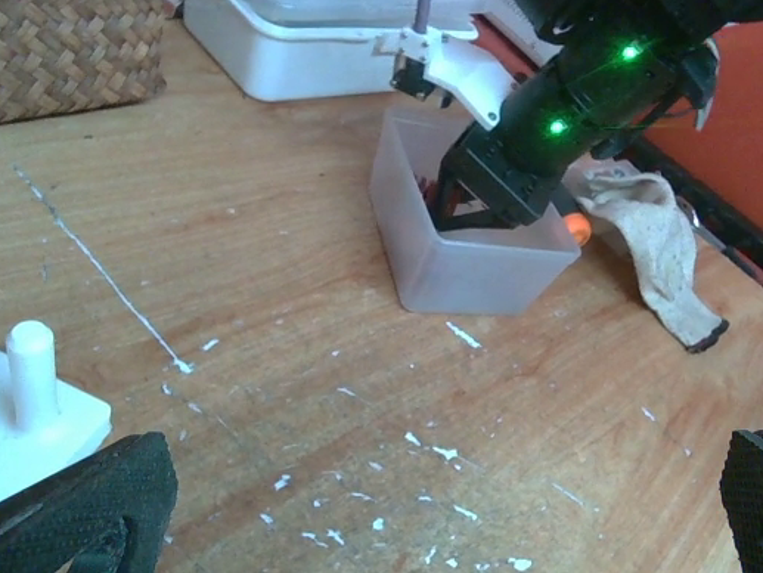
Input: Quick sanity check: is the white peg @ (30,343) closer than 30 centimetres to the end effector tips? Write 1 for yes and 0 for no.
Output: 1
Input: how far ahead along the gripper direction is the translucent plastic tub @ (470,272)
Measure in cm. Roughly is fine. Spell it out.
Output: twenty-four centimetres
